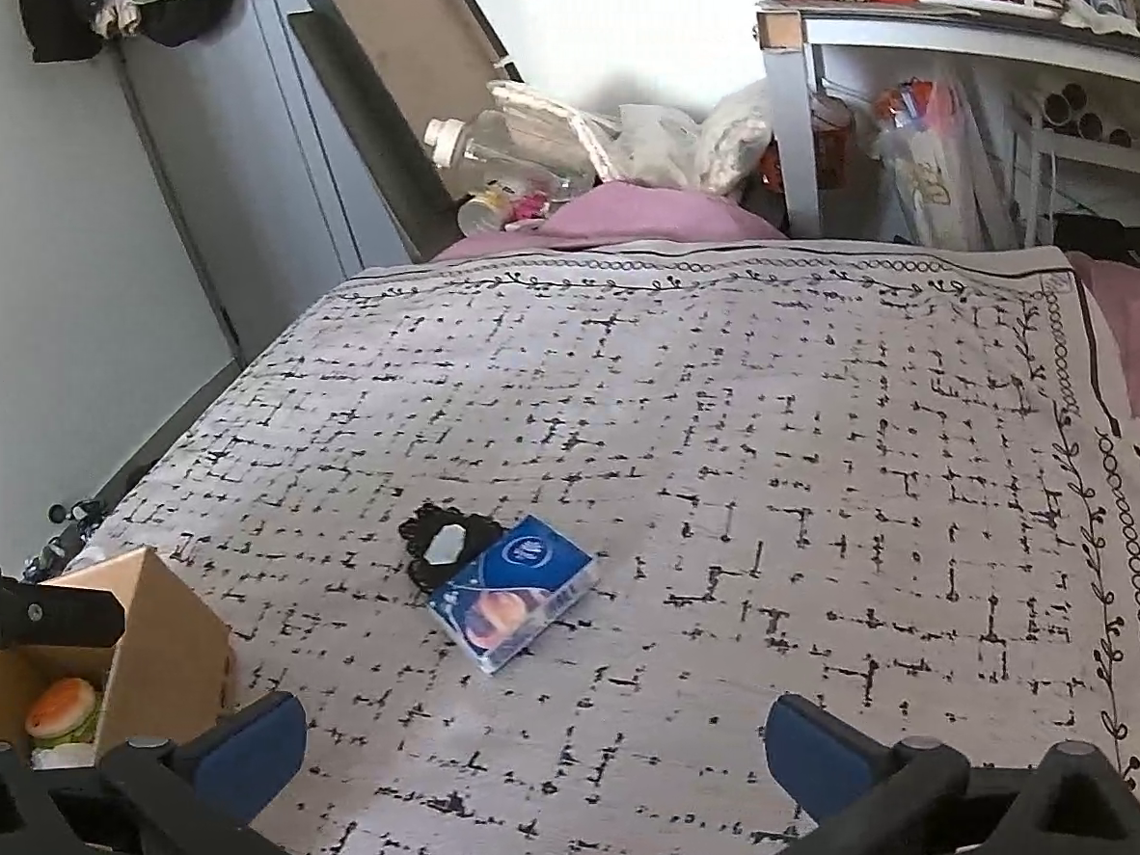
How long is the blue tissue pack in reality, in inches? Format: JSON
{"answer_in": 2.9}
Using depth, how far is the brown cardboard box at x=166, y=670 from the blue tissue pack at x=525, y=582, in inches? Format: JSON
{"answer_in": 7.1}
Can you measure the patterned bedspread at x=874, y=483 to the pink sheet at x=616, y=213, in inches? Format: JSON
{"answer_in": 19.7}
